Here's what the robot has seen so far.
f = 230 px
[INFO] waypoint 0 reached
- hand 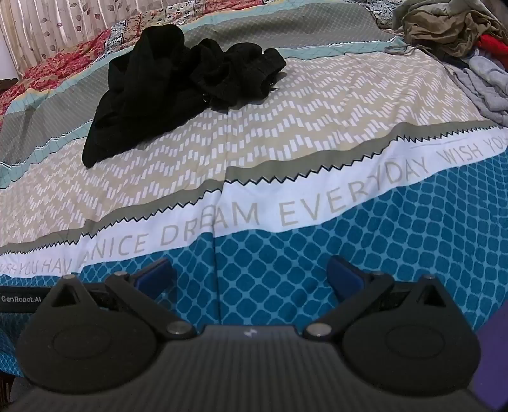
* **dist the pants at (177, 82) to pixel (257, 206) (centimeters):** 24
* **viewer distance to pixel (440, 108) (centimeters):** 20
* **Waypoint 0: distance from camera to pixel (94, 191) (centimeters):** 26
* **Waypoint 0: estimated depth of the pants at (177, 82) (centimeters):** 30
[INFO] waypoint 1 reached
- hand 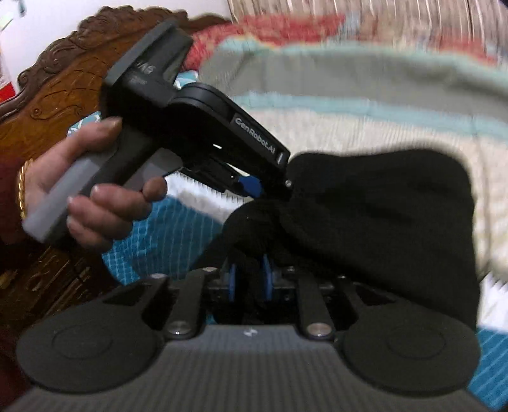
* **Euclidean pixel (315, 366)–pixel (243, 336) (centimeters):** 2
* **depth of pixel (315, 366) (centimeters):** 4
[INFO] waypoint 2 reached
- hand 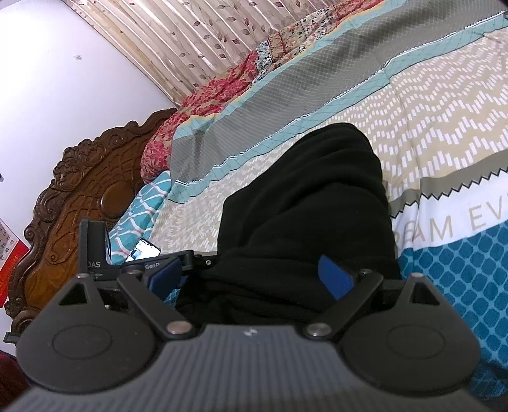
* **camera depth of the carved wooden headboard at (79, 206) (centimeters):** 98
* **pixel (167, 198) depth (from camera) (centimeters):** 89
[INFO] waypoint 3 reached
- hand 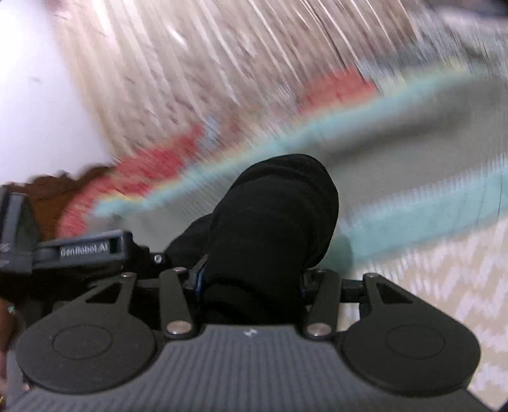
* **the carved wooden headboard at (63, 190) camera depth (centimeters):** 102
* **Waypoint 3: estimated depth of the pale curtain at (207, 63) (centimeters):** 110
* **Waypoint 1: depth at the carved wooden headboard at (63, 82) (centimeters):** 67
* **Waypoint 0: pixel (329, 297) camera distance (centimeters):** 12
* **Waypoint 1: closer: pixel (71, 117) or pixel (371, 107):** pixel (371, 107)
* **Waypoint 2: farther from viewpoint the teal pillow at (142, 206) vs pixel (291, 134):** teal pillow at (142, 206)
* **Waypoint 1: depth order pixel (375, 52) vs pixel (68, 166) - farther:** pixel (375, 52)
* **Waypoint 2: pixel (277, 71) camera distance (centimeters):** 69
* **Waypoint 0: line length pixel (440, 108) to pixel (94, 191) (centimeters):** 44
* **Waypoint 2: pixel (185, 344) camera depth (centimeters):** 5
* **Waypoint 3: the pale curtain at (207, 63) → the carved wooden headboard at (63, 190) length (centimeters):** 105
